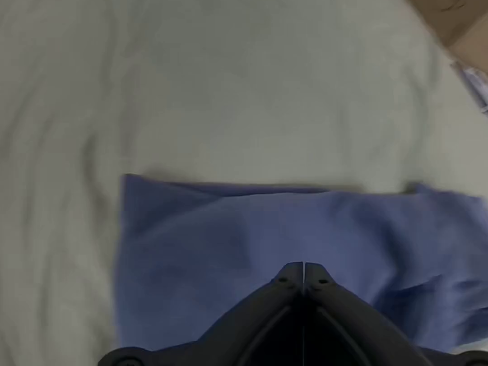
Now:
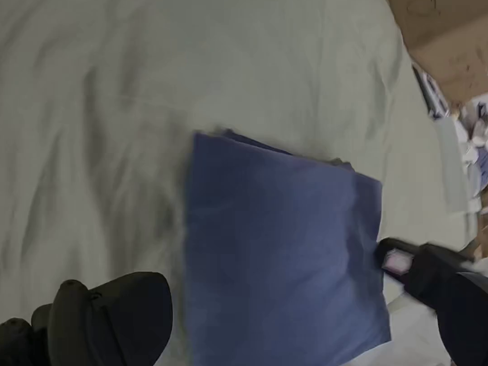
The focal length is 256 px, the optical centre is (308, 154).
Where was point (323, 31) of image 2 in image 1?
[344, 51]
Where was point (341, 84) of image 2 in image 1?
[375, 101]
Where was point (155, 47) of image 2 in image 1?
[161, 106]
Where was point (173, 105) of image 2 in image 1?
[184, 160]
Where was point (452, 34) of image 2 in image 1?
[483, 19]
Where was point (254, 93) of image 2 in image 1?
[273, 132]
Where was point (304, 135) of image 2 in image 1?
[338, 165]
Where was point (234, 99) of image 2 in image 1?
[251, 142]
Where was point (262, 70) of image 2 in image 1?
[279, 106]
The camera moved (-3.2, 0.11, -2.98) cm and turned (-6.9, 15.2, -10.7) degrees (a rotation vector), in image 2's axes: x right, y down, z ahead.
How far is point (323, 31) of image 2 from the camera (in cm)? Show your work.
In image 1: (344, 51)
Lens distortion: too large to triangulate
Depth ≈ 37.0 cm
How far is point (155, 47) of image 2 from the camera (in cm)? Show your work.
In image 1: (161, 106)
Lens distortion: too large to triangulate
Depth ≈ 17.7 cm
